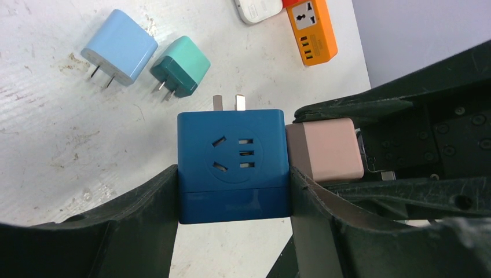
Which direction, as seen by the camera, would carry the light blue plug near (120, 48) away from the blue cubic plastic socket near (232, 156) rather than toward it: right or left? -> left
If the light blue plug near (120, 48) shifted slightly right in the frame, would the horizontal distance between the light blue plug near (120, 48) and the blue cubic plastic socket shrink? -> yes
Relative to the blue cubic plastic socket, does the light blue plug near (120, 48) belong to the foreground or the background of the shot? -> the background
With two side-by-side cameras at this spot, which would have the bigger pixel offset between views: the blue cubic plastic socket or the light blue plug near (120, 48)? -> the blue cubic plastic socket
